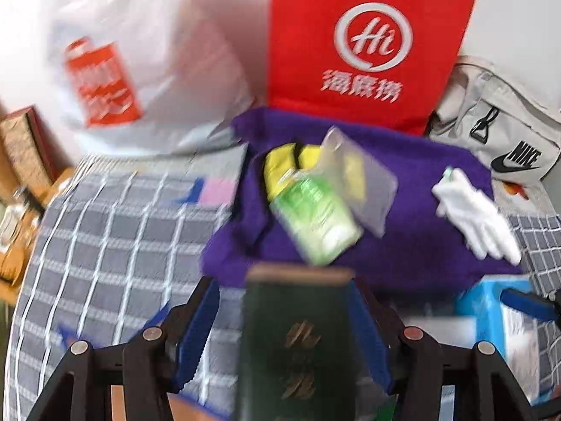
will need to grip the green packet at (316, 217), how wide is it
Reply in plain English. Roughly 0.06 metres.
